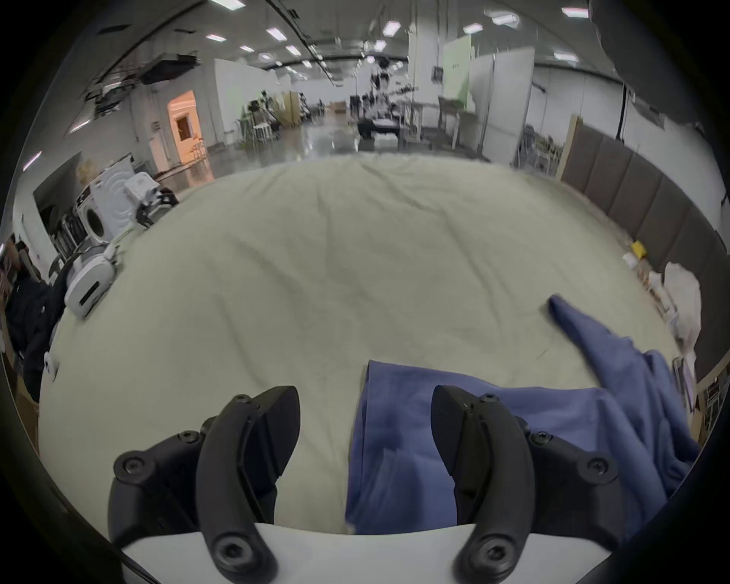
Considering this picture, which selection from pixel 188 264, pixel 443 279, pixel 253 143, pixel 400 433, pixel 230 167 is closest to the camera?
pixel 400 433

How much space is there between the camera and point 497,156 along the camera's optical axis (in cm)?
211.7

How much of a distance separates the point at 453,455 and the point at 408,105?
4254mm

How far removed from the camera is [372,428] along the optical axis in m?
0.137

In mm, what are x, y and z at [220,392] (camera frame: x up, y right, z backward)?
(-89, -129, -150)

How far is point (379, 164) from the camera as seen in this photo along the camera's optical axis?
20.99 inches

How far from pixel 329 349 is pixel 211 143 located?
6.994 metres

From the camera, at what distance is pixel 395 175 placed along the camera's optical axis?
1.551 feet

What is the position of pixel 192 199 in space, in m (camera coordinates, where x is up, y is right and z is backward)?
(0.289, -0.537, -0.486)

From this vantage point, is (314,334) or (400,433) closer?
(400,433)

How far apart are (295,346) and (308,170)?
51.8 cm

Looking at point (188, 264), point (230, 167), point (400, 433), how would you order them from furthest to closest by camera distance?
point (230, 167)
point (188, 264)
point (400, 433)

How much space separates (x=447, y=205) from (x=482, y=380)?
0.322 metres

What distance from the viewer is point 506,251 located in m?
0.278

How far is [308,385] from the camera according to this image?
16.0 centimetres

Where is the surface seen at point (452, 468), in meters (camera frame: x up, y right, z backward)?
(-0.077, 0.038, -0.069)

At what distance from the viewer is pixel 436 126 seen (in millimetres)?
3548

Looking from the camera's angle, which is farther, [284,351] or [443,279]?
[443,279]

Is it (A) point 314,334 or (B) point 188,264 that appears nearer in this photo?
(A) point 314,334

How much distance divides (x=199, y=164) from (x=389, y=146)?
4.485 m

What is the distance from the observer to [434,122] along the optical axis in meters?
3.564

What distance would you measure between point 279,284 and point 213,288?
0.318 feet

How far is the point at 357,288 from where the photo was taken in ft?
0.756
